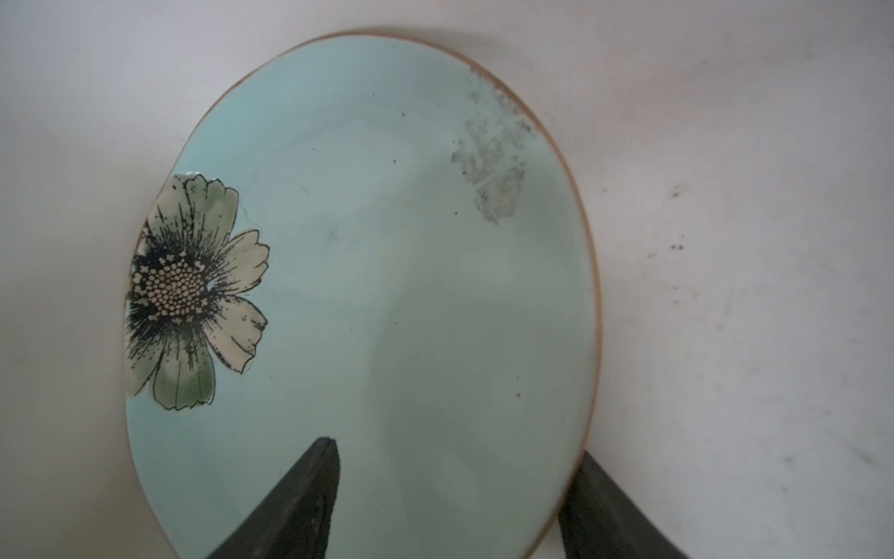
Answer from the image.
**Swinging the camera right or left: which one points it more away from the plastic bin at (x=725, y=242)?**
left

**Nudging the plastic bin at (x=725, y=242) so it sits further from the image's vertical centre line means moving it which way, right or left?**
right

